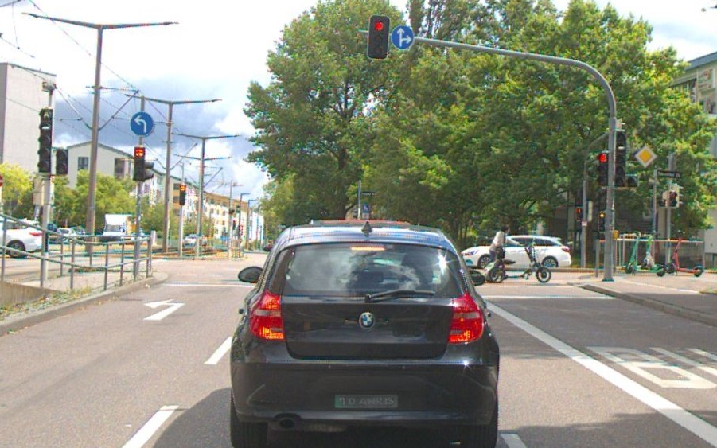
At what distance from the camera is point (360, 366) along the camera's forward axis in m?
7.39

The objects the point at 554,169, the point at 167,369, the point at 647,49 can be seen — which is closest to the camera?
the point at 167,369

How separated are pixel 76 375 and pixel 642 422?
528 centimetres

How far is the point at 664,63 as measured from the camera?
199 ft

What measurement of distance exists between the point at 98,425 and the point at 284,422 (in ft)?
6.70

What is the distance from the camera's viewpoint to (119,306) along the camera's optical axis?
21409mm

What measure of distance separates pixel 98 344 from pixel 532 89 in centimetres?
5379

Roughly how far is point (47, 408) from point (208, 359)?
12.1 ft

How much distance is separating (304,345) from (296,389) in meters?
0.30

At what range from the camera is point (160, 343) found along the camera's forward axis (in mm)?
15231

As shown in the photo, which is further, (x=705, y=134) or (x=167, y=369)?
(x=705, y=134)

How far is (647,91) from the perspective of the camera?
191 feet

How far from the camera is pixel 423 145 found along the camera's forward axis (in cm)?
7387

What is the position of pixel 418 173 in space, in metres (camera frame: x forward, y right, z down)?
(68.20, 3.16, -2.55)

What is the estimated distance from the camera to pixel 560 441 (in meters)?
8.74

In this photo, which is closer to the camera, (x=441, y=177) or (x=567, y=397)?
(x=567, y=397)

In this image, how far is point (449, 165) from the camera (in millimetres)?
67430

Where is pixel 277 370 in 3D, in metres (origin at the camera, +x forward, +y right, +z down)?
(7.56, -0.47, 0.82)

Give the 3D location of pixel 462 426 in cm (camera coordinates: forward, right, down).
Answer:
(831, 67, 124)

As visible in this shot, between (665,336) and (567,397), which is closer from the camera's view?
(567,397)

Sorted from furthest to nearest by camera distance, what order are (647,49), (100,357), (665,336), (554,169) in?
(554,169)
(647,49)
(665,336)
(100,357)

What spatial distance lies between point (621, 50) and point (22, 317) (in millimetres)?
46449

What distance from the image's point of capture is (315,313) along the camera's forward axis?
25.2 feet
